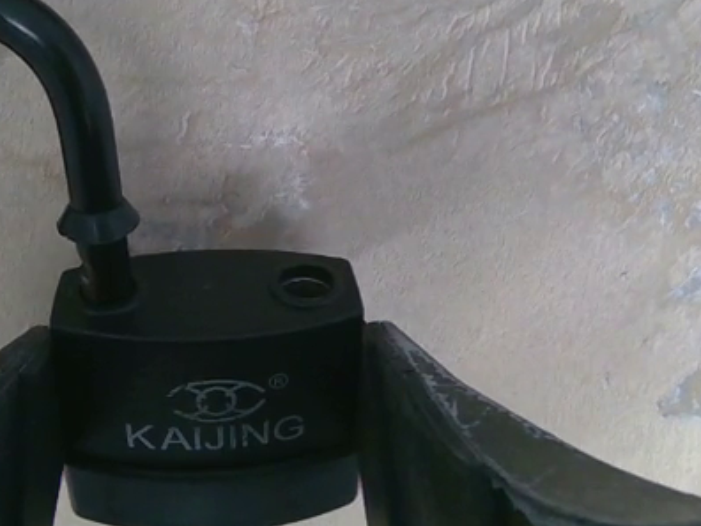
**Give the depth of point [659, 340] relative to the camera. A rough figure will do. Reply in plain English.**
The depth is 23cm.

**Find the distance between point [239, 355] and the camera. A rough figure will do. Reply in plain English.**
Close to 12cm.

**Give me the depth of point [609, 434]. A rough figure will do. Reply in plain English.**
Depth: 23cm.

